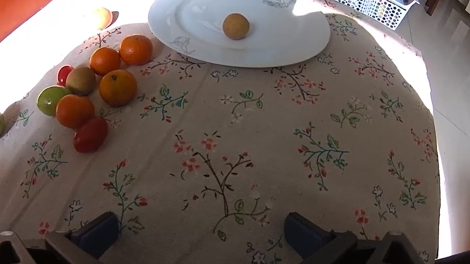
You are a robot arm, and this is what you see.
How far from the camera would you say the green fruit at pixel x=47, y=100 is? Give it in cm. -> approx. 18.5 cm
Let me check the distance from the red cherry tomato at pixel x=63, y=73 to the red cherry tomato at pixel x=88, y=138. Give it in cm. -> approx. 9.5 cm
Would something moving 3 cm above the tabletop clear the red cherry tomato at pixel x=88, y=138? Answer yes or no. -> yes
